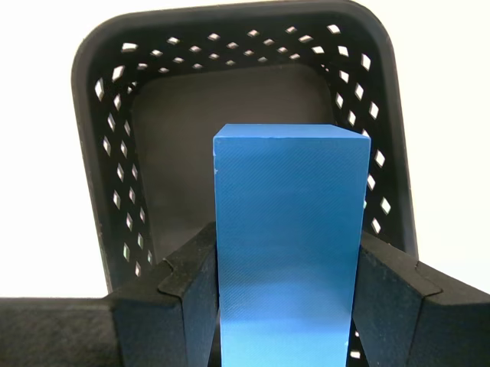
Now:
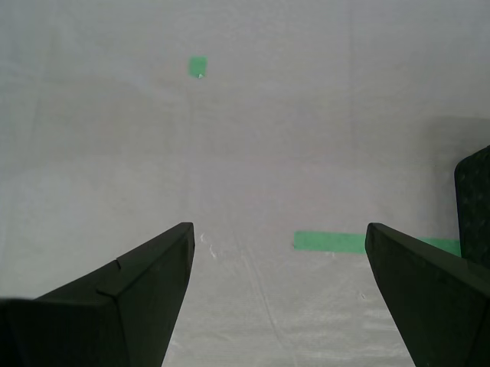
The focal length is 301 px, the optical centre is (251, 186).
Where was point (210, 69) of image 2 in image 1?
out of view
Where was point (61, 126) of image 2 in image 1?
out of view
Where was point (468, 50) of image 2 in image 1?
out of view
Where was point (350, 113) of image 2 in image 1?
out of view
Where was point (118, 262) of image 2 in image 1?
on the gripper
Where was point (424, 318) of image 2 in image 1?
on the gripper
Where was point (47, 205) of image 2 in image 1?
out of view
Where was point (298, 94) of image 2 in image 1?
out of view
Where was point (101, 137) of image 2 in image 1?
out of view
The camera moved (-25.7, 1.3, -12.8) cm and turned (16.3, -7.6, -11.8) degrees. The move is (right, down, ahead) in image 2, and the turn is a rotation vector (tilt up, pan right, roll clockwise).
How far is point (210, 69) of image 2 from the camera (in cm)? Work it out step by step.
Same point in image 1: out of view, so can't triangulate
Depth by eye ≈ 33.3 cm
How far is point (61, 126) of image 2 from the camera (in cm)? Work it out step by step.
Same point in image 1: out of view, so can't triangulate
Depth by eye ≈ 31.6 cm
